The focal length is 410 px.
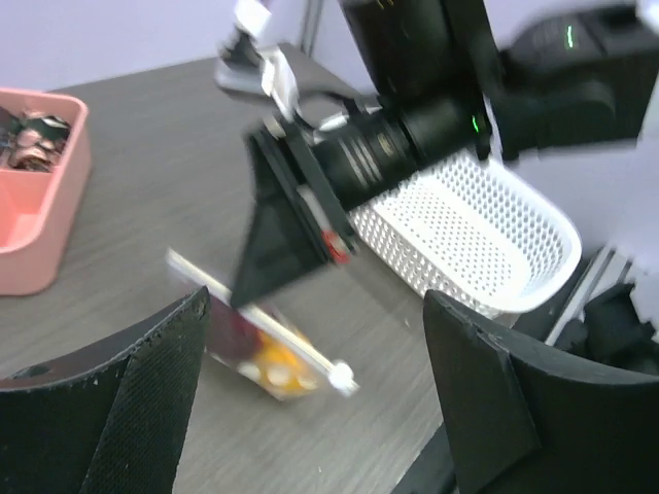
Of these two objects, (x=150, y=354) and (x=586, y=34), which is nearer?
(x=150, y=354)

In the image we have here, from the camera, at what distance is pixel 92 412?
7.3 cm

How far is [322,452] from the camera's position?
1.208 ft

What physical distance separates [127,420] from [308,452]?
31.7 centimetres

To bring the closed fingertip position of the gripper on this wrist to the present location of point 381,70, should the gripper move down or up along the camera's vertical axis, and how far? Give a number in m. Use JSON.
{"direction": "up", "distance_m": 0.120}

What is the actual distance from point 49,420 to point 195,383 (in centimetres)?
7.1

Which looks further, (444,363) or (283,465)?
(283,465)

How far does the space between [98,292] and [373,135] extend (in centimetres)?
33.5

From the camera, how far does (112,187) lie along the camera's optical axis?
0.507 meters

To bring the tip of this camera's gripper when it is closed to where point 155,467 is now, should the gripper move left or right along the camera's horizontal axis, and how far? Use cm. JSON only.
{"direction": "left", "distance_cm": 4.1}

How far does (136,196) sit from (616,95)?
0.495 meters

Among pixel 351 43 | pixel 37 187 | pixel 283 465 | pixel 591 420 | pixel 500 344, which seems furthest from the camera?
pixel 351 43

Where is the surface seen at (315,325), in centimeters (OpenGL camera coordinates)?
(-1.7, -8.5, -45.0)

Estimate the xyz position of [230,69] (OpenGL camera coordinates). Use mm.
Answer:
(-64, 115, -256)

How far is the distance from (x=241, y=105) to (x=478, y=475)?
0.685 metres

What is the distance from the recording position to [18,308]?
1.262 ft

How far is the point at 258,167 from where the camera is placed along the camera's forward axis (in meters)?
0.256

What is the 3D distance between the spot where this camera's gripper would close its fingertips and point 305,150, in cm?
11.5

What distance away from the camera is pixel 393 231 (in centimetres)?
47.0

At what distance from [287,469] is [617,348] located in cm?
31.9

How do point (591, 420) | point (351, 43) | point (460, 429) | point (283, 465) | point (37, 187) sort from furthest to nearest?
1. point (351, 43)
2. point (37, 187)
3. point (283, 465)
4. point (460, 429)
5. point (591, 420)

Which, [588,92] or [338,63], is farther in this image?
[338,63]

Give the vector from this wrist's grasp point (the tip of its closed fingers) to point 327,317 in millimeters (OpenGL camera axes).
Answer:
(0, -59, -311)

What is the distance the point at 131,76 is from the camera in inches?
26.29

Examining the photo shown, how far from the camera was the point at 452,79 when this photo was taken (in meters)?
0.234

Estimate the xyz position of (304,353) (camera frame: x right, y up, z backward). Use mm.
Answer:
(-19, -74, -288)

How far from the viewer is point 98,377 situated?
7.5cm
